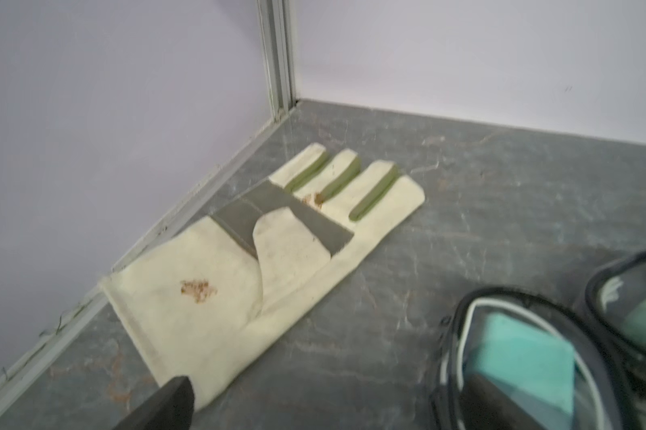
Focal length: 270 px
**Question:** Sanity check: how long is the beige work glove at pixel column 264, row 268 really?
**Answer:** 26.4 cm

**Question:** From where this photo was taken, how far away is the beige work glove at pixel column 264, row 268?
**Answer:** 20.6 cm

